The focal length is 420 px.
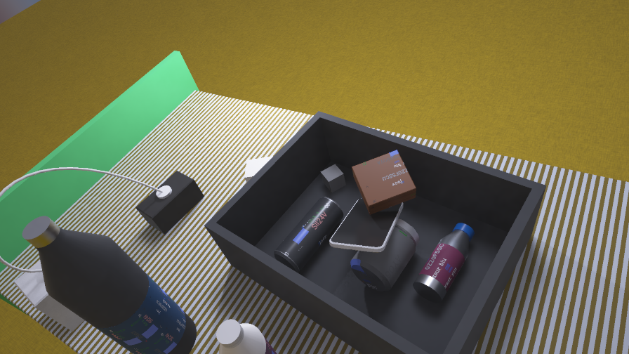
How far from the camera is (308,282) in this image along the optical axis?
54.5cm

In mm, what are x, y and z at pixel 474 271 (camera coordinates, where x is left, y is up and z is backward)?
(-242, -143, -631)

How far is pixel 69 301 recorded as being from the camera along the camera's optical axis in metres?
0.468

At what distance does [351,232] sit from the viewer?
592 millimetres

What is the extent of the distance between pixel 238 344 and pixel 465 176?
1.324 feet

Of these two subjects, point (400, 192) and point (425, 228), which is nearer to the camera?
point (400, 192)

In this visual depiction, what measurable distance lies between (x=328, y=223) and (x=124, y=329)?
1.099 ft

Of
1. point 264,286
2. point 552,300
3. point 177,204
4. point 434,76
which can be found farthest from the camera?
point 434,76

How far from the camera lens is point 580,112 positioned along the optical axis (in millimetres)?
1709

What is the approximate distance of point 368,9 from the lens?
8.767 feet

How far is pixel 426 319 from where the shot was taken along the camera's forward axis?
597mm

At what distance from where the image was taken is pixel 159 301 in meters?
0.569

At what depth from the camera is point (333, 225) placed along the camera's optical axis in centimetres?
70.9

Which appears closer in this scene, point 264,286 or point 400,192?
point 400,192

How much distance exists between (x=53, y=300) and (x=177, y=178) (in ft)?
0.974

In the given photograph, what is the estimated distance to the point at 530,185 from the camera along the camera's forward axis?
57.5 centimetres

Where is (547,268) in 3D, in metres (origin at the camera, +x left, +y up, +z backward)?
(-0.344, -0.135, -0.614)

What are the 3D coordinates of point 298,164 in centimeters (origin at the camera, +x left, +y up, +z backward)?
(3.0, 2.4, -76.6)

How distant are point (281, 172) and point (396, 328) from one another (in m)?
0.317

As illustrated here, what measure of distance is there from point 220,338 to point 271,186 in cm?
29.6

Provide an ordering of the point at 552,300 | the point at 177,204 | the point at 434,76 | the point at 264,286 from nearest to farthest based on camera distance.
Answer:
the point at 552,300 < the point at 264,286 < the point at 177,204 < the point at 434,76

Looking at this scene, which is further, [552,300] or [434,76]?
[434,76]

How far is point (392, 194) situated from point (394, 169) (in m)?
0.040
